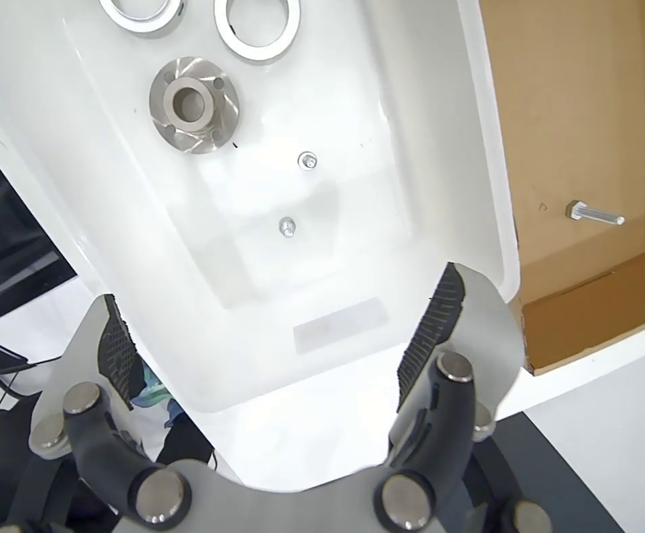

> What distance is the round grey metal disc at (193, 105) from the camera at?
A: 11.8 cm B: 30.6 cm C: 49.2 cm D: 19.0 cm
D
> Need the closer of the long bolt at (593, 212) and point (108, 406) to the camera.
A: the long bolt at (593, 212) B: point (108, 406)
B
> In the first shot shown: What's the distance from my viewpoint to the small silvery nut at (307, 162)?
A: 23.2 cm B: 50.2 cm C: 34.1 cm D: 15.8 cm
A
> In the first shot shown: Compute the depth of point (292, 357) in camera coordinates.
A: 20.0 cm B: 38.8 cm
A
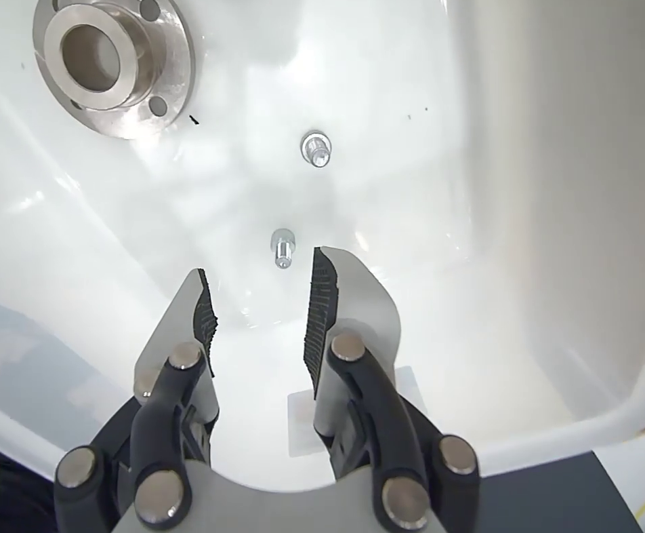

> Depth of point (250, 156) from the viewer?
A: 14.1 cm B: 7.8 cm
A
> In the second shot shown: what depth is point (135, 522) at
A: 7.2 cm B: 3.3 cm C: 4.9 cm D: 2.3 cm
C
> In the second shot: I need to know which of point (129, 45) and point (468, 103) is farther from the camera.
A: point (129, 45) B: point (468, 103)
B
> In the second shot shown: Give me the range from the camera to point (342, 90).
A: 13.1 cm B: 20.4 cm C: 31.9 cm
A
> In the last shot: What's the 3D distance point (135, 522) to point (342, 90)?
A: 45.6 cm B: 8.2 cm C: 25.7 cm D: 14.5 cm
D
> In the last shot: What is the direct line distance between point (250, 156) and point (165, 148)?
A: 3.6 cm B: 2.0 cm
A
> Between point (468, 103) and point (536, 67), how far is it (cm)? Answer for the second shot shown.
2.6 cm
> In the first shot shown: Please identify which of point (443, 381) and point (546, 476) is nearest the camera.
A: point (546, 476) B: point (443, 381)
B
